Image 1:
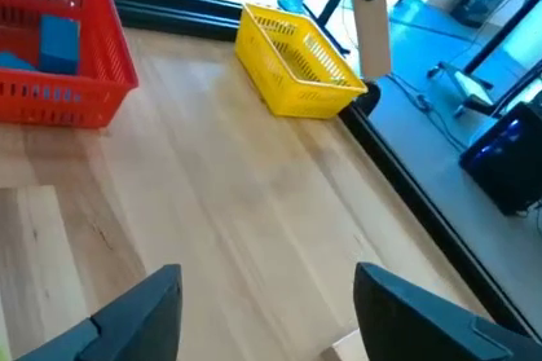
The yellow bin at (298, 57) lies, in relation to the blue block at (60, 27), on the right side of it in the image.
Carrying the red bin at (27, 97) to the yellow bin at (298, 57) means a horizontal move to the right in the frame.
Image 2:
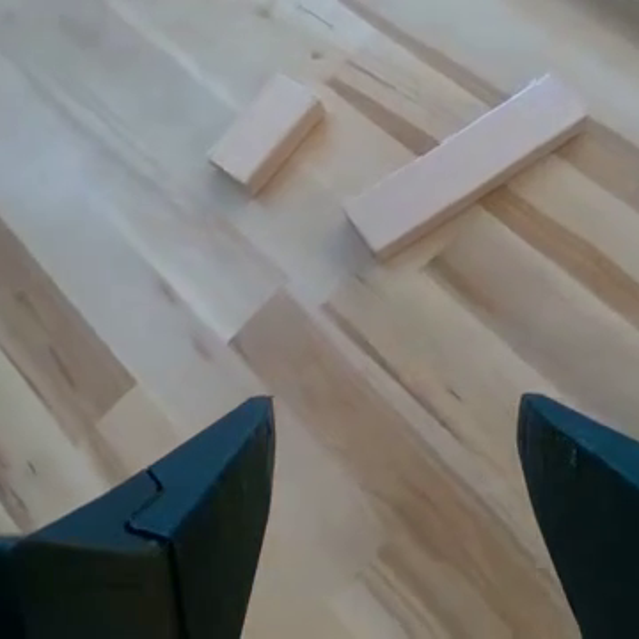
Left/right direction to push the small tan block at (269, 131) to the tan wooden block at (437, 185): right.
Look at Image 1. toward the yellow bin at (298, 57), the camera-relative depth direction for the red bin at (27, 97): farther
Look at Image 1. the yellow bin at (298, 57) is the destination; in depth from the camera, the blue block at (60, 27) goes farther
